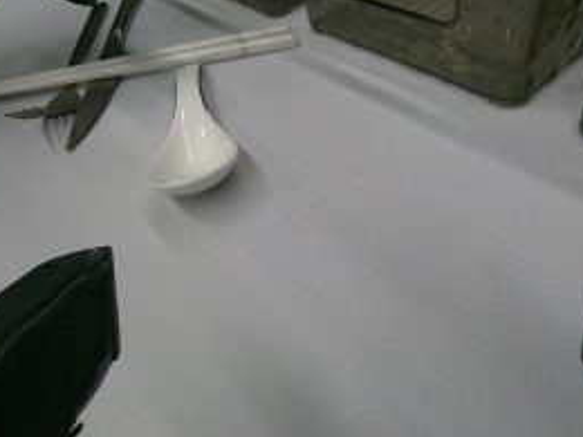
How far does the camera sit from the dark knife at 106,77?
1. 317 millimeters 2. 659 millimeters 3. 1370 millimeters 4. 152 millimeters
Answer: 1
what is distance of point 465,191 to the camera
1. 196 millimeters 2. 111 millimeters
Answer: 1
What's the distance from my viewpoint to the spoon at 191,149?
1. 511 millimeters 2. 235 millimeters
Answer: 2
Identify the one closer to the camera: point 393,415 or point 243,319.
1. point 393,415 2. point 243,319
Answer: 1
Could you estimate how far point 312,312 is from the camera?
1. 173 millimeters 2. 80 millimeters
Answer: 1
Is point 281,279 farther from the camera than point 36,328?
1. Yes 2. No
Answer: 1
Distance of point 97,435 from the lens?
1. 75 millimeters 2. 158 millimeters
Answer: 2
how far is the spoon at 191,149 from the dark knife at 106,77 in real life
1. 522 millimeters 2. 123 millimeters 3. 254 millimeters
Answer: 2
